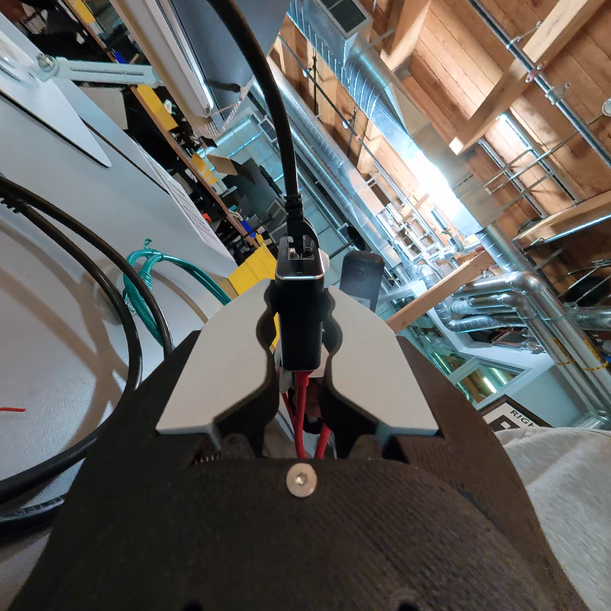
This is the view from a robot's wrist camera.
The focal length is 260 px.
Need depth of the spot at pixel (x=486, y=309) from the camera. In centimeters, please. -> 313.7 cm
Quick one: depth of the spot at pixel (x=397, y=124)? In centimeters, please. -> 254.6 cm
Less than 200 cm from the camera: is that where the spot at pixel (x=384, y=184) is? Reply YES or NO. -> NO
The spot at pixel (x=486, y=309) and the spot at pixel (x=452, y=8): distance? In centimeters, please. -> 299.1 cm
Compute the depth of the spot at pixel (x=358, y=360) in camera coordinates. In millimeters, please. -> 82 mm
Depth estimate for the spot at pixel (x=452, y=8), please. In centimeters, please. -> 231.9 cm
